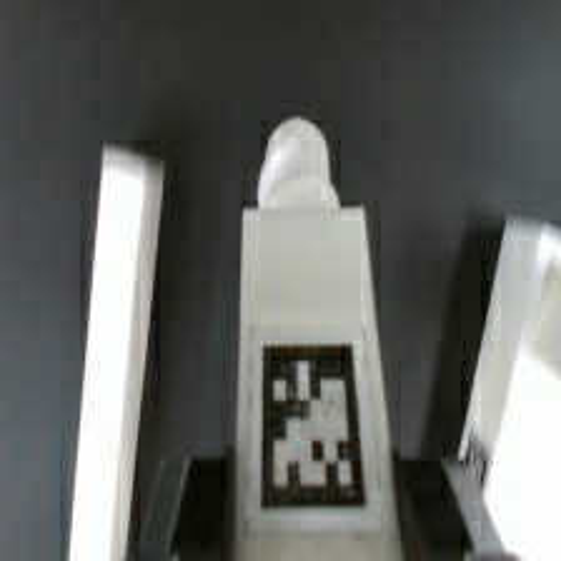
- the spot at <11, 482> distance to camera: 0.23 metres
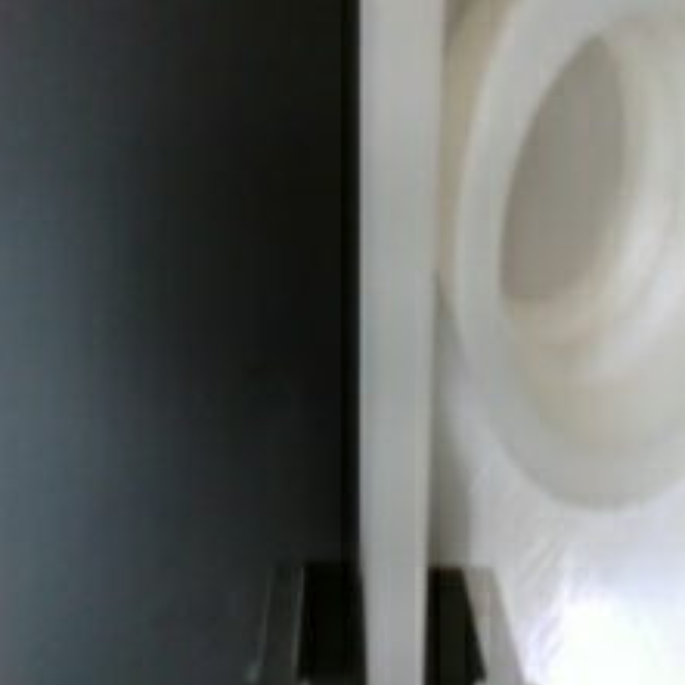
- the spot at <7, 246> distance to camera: 0.09 metres
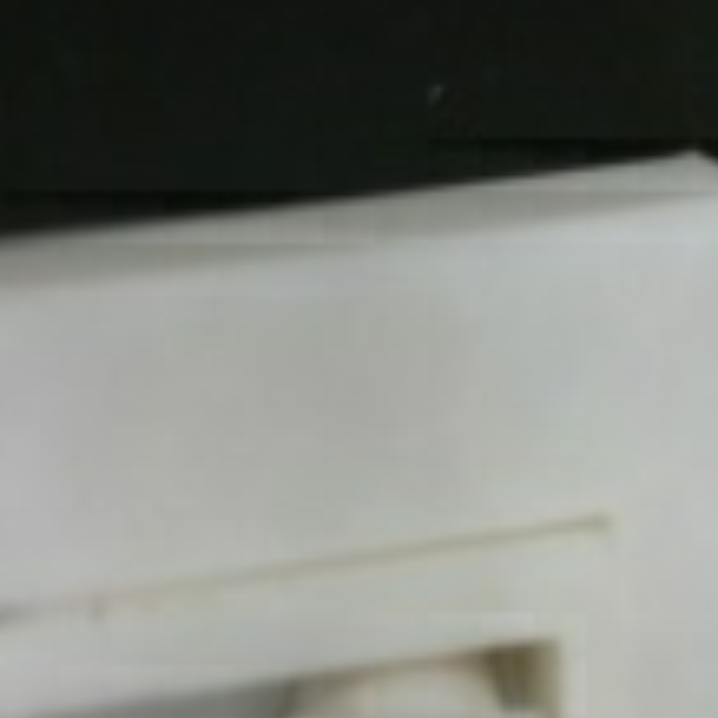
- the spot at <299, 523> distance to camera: 0.12 metres
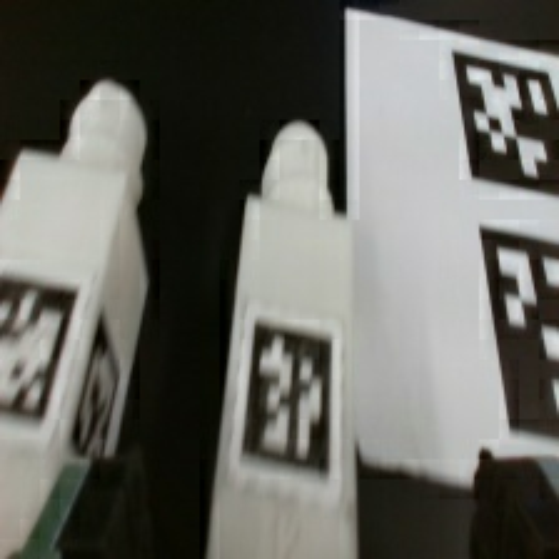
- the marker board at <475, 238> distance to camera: 0.16 metres
